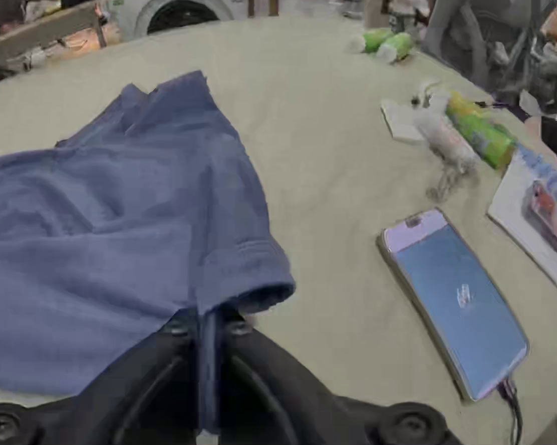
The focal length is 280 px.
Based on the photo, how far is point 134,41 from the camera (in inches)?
28.14

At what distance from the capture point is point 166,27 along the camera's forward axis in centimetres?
98.9

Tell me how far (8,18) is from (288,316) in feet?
5.83

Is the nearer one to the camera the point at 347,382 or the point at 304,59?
the point at 347,382

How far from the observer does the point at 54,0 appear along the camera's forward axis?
73.8 cm

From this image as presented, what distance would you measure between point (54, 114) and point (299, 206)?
1.470ft

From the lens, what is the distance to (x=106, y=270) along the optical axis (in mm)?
156

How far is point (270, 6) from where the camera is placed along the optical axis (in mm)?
1054

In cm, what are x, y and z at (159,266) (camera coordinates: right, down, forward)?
(-7.4, 2.9, 16.7)

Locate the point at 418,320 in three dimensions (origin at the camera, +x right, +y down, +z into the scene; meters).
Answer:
(0.101, 0.069, 0.184)

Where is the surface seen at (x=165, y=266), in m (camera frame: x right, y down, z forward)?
(-0.069, 0.029, 0.168)

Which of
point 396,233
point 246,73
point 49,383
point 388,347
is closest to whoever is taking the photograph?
point 49,383

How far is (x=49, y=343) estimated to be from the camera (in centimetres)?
12.3

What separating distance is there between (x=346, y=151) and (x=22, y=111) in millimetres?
618

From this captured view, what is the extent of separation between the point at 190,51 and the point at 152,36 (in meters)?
0.37

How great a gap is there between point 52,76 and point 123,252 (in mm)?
756

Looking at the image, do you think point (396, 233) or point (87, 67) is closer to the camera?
point (396, 233)

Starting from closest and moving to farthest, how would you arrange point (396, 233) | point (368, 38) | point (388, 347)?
point (388, 347) → point (396, 233) → point (368, 38)

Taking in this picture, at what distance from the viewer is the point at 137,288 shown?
153 millimetres

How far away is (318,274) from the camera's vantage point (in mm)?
206

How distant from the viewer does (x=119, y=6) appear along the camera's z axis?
2.711ft

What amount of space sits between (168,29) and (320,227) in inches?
49.43

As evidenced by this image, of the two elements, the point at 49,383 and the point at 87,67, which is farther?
the point at 87,67
